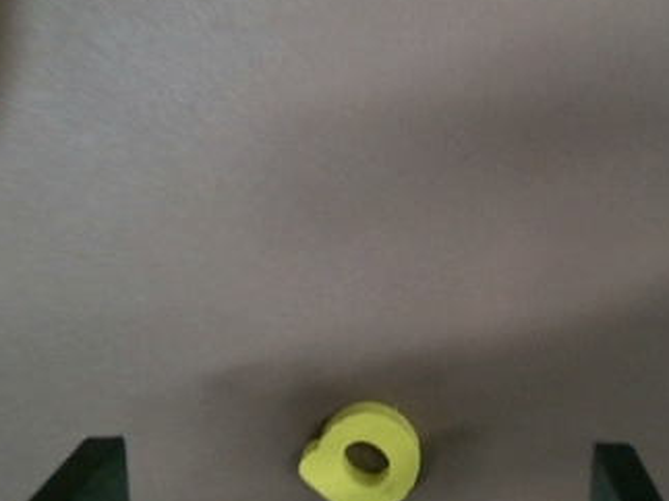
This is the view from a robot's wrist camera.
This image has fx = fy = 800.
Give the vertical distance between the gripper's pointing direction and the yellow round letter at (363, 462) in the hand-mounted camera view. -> Approximately 15 mm down.
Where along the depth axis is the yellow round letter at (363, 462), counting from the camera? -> Approximately 195 mm.
